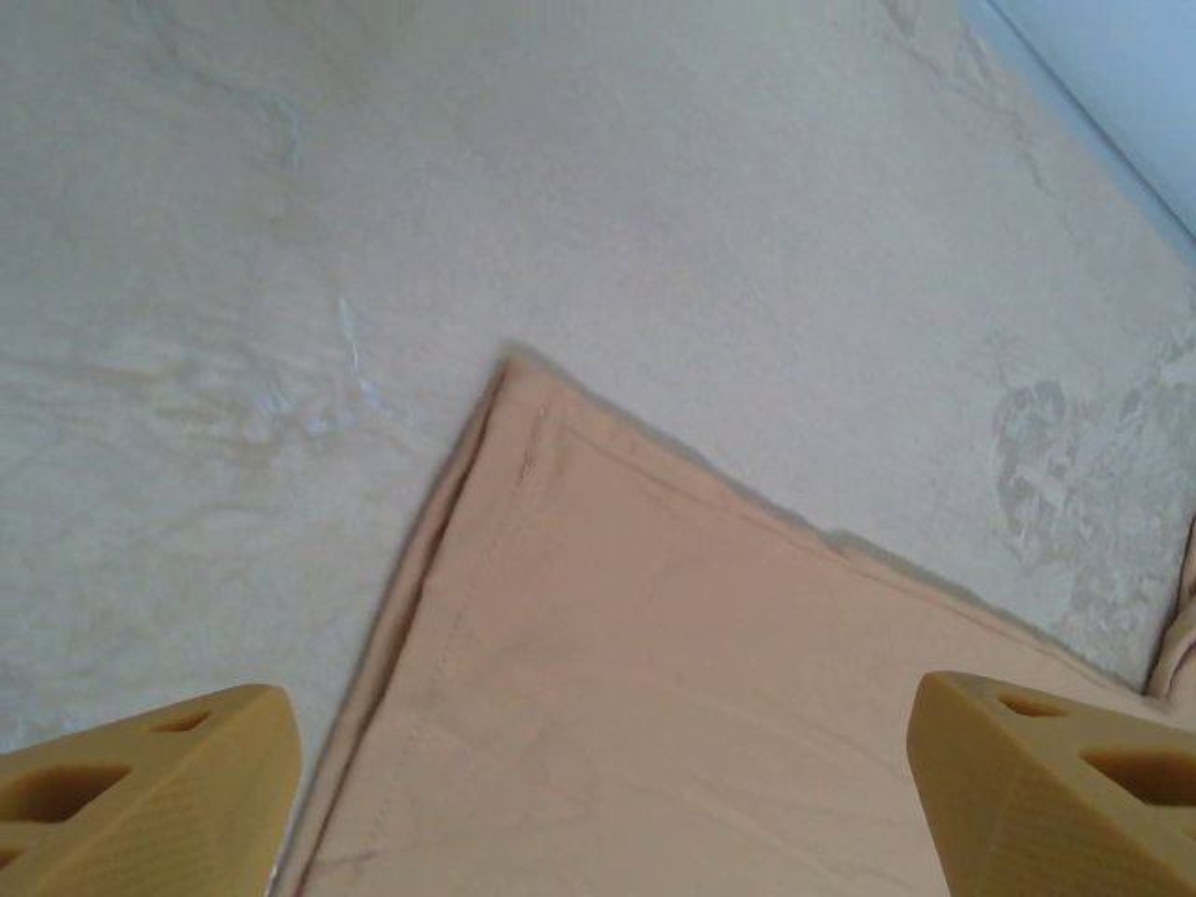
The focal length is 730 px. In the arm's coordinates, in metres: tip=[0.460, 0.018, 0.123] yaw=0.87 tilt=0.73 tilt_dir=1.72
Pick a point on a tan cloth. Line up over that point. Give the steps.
Tan cloth: pixel (645, 692)
Going straight down, the gripper lands at: (388, 603)
Error right in the picture ≈ 0.078 m
Error up in the picture ≈ -0.031 m
Picture right, in the arm's axes = (cos(yaw), sin(yaw)) = (cos(0.87), sin(0.87)) = (0.645, 0.764)
Picture up, in the arm's axes = (-sin(yaw), cos(yaw)) = (-0.764, 0.645)
Move = error right · picture right + error up · picture up = 0.078 · (0.645, 0.764) + (-0.031) · (-0.764, 0.645) = (0.074, 0.040) m
Target = tip + move = (0.460, 0.018) + (0.074, 0.040) = (0.534, 0.058) m
Distance to move = √(0.074² + 0.040²) = 0.084 m
Already lined up (within 0.02 m)? 0.084 ≥ 0.02, so no
